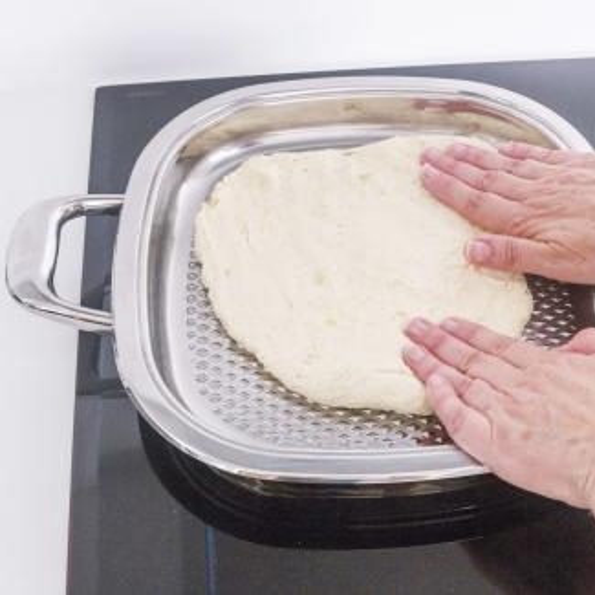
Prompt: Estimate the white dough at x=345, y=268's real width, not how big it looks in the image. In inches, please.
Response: 7.8

